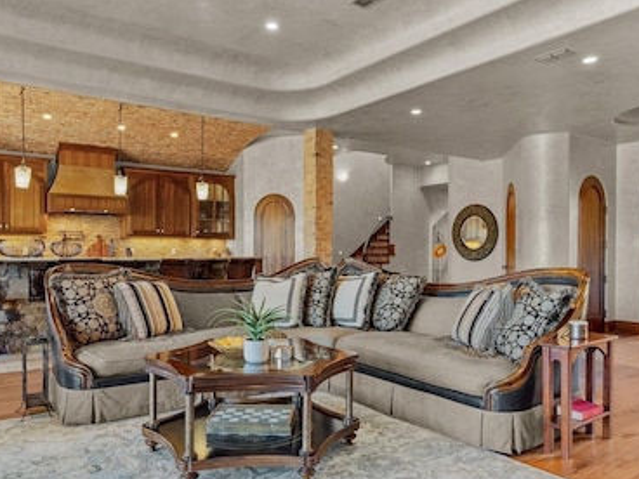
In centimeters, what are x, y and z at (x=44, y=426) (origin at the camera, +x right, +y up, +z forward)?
(-170, -116, 330)

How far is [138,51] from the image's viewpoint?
5075mm

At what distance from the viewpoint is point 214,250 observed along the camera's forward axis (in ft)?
33.1

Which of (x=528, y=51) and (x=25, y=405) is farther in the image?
(x=528, y=51)

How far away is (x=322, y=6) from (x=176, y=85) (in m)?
2.03

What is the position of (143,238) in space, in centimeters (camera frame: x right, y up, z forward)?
(-307, 0, 945)

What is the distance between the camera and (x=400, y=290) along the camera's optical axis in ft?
14.0

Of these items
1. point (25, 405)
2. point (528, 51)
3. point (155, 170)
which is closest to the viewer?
point (25, 405)

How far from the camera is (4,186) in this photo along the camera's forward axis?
831cm

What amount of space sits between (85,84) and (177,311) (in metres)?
2.50

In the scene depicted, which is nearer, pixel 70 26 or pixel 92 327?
pixel 92 327

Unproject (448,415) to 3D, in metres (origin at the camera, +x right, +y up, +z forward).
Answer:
(0.75, -1.02, 3.05)

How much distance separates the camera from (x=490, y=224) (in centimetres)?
857

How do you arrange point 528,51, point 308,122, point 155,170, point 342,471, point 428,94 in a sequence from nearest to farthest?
point 342,471, point 528,51, point 428,94, point 308,122, point 155,170

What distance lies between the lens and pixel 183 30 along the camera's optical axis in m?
4.82

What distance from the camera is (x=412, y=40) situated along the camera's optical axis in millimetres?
4651

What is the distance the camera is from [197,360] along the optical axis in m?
2.85

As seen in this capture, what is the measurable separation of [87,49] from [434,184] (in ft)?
25.3

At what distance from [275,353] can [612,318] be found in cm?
669

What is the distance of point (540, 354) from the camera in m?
2.93

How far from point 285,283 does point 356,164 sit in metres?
7.47

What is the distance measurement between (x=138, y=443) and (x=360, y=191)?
30.6 ft
